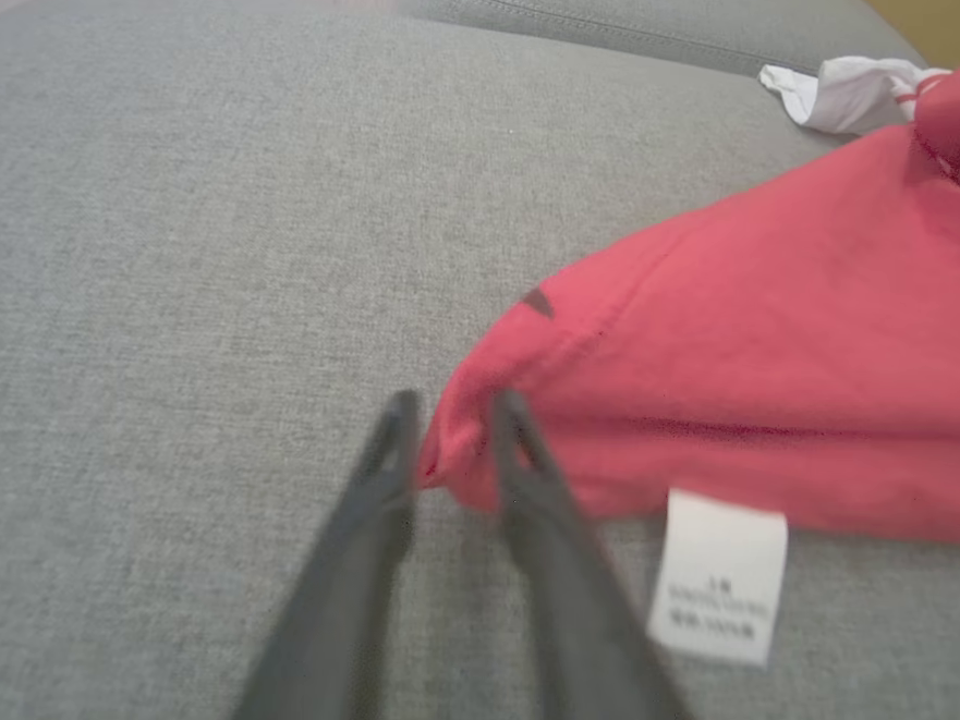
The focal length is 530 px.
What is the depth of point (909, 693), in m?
0.109
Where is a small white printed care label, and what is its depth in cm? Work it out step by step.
Position in the image: (726, 539)
Edges: (706, 656), (731, 505)
Size in the image = sqrt((731 - 706)^2 + (656 - 505)^2) = 153 px
Real size ≈ 3.2 cm
Depth = focal length * real size / size in the image = 530 * 3.2 / 153 = 11.1 cm
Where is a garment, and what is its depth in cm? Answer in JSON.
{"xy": [847, 354], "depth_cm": 12.3}
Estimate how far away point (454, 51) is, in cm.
26.2
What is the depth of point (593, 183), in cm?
19.5
